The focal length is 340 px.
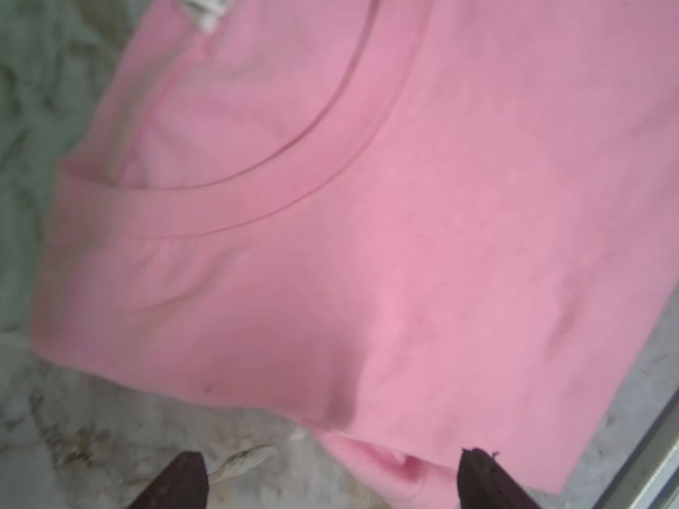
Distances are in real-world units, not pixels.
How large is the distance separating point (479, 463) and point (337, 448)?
0.091 metres

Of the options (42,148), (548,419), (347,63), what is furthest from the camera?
(548,419)

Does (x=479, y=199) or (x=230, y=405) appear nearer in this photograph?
(x=479, y=199)

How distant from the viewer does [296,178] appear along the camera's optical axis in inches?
4.81

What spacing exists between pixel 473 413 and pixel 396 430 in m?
0.035

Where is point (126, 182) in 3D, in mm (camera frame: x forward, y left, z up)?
(137, 84, 26)

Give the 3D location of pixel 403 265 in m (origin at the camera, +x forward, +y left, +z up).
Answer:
(0.129, -0.024, -0.004)

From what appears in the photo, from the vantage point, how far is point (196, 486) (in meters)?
0.086

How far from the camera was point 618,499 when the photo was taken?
17.6 cm

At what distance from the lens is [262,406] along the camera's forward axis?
0.152m

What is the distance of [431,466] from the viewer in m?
0.159

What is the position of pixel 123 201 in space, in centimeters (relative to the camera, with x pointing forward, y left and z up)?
(13.8, 8.6, 1.9)

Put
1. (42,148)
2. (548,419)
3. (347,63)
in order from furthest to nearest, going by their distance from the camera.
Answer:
1. (548,419)
2. (42,148)
3. (347,63)

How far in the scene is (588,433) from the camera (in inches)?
6.56

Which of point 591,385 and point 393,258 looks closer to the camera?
point 393,258

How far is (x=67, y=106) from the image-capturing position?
136 millimetres

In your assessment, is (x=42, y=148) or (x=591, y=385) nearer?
(x=42, y=148)

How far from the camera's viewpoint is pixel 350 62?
0.380 ft

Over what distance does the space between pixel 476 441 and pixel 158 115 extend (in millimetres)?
184

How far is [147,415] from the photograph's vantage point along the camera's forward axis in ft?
0.502

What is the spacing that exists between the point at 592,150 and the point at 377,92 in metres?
0.084

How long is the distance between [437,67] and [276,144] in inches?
2.35
